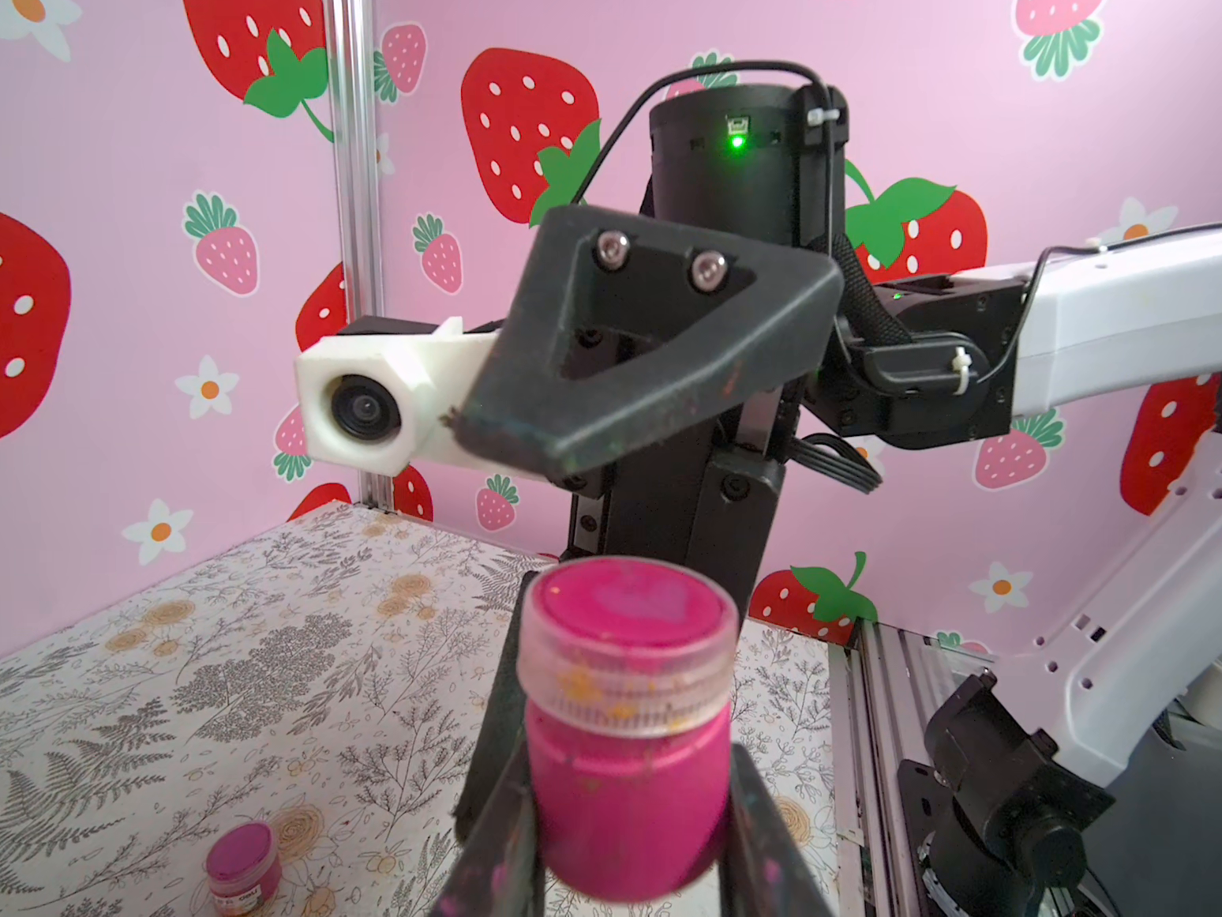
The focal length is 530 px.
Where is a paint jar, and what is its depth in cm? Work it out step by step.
Location: (631, 625)
Opposite edges: (525, 724), (730, 736)
Apparent span = √((730 - 525)² + (736 - 724)²) = 205 px
Real span ≈ 2.9 cm
Depth = focal length × real span / apparent span = 530 × 2.9 / 205 = 7.5 cm
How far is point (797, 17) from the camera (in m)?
0.483
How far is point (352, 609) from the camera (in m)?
0.555
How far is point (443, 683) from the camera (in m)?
0.480
